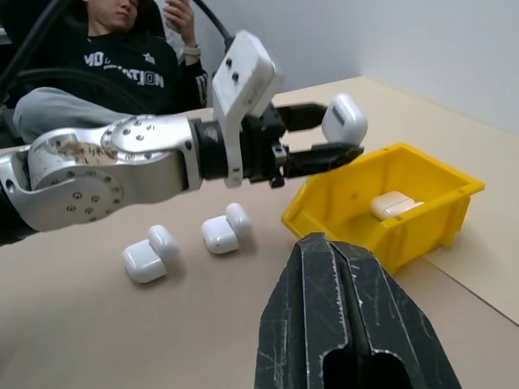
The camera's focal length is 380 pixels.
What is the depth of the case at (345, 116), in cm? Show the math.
Physical size ≈ 4.4 cm
Opposite edges: (343, 143), (347, 94)
Apparent size = √((347 − 343)² + (143 − 94)²) = 49 px
Depth = focal length × physical size / apparent size = 380 × 4.4 / 49 = 34.1 cm
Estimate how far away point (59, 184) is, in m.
0.255
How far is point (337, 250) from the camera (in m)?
0.082
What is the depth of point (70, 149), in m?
0.257
